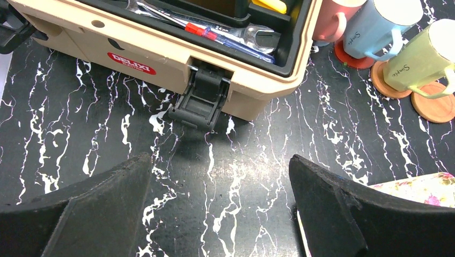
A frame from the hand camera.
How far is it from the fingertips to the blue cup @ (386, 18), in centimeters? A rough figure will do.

Around 39cm

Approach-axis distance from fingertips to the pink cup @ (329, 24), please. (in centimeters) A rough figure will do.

Around 32cm

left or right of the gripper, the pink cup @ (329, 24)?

Right

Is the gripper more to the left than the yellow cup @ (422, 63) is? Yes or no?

Yes

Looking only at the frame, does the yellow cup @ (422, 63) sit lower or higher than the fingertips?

Higher

